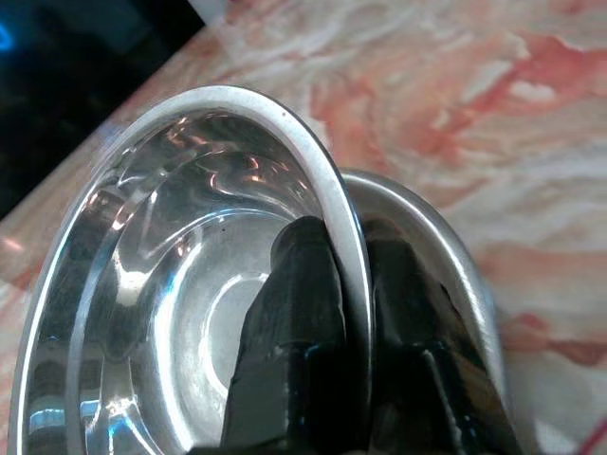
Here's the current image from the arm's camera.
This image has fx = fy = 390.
point <542, 297> range from camera: 13.8cm.
point <218, 365> range from camera: 14.9cm.
point <249, 317> range from camera: 6.6cm.
